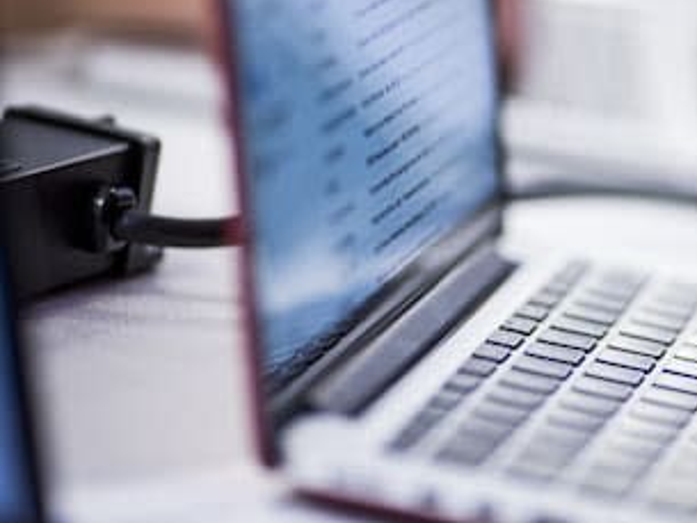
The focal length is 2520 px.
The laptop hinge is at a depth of 103 cm.
